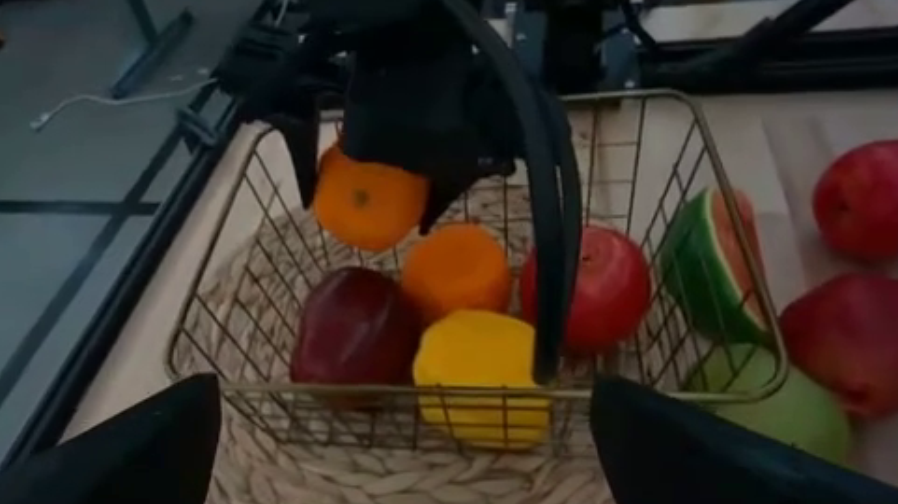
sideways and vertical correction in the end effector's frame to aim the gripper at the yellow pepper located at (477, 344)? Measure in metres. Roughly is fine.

Move 0.05 metres to the right and 0.08 metres down.

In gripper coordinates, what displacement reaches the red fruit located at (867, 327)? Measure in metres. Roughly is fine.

Using the gripper's own axes, the move from the fingertips to the red fruit located at (867, 327) is 0.26 metres to the right, 0.07 metres down and 0.20 metres forward.

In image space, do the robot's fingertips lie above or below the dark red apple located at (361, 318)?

In the photo, the robot's fingertips are below the dark red apple located at (361, 318).

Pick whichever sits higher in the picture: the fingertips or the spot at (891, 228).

In the picture, the spot at (891, 228) appears higher than the fingertips.

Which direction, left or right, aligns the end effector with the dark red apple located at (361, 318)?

The answer is left.

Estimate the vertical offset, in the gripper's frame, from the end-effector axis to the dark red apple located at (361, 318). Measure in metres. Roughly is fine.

You'd move 0.08 metres down.

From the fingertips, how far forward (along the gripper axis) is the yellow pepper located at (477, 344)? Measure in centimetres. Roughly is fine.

22 centimetres or so.

